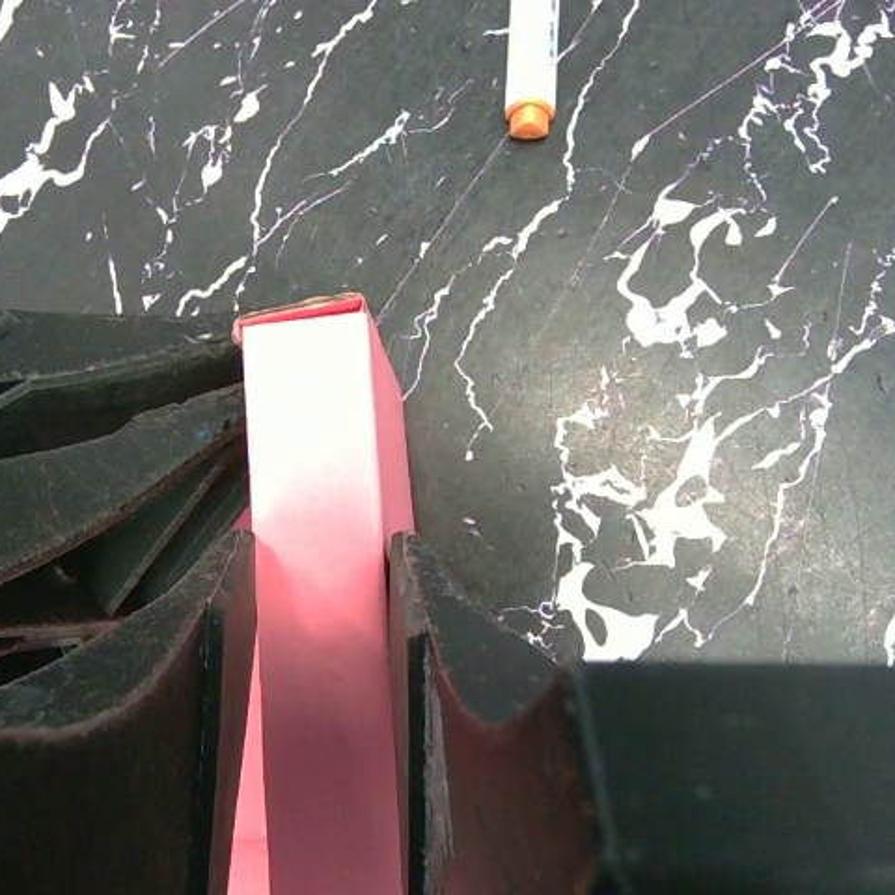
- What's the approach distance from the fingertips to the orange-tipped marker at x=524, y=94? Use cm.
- Roughly 12.6 cm.
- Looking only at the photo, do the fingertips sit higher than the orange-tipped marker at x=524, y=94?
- No.
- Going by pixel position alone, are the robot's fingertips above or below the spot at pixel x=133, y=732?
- Above.
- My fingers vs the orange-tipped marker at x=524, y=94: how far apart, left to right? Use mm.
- 52 mm right.
